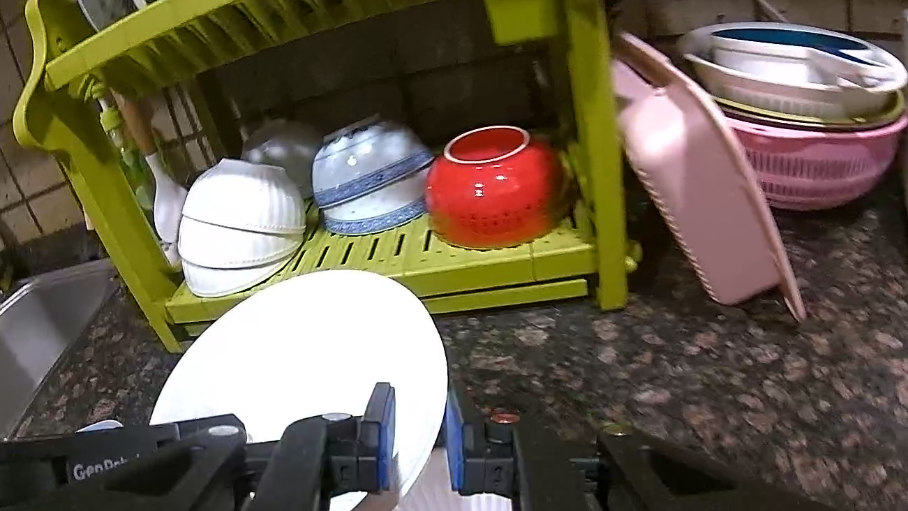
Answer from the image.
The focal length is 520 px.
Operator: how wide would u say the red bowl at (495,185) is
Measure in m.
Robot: about 0.109 m
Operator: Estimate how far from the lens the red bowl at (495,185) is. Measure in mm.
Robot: about 368 mm
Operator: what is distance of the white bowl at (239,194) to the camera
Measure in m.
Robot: about 0.415 m
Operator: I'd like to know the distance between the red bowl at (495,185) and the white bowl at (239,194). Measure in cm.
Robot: about 21.1 cm
